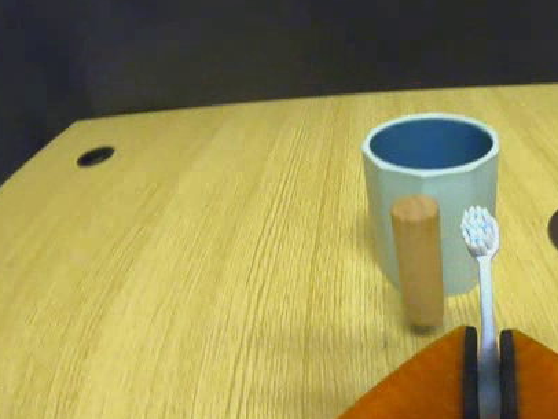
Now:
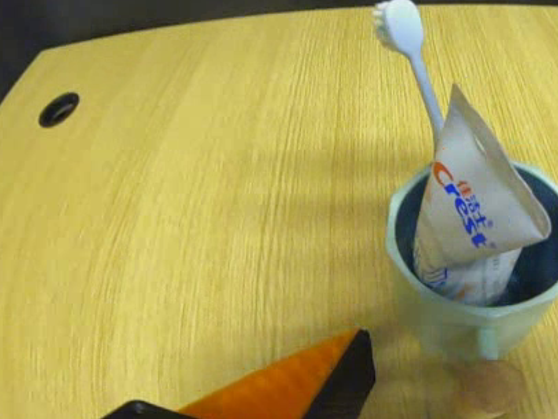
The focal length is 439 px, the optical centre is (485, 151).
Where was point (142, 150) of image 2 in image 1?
[169, 179]
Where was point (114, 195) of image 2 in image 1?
[141, 205]
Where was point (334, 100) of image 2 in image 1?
[328, 149]
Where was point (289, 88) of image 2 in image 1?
[292, 142]
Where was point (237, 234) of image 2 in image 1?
[241, 225]
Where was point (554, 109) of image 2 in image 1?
[504, 146]
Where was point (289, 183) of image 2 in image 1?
[288, 195]
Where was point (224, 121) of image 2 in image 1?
[239, 162]
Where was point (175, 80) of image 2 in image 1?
[199, 139]
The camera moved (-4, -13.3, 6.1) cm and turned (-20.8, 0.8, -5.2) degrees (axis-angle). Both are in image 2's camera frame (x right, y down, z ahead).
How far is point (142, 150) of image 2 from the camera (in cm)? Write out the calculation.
Match in image 1: (169, 179)
Lens distortion: too large to triangulate
Depth by eye: about 30.2 cm
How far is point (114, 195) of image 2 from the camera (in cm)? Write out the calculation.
Match in image 1: (141, 205)
Lens distortion: too large to triangulate
Depth by eye: about 26.5 cm
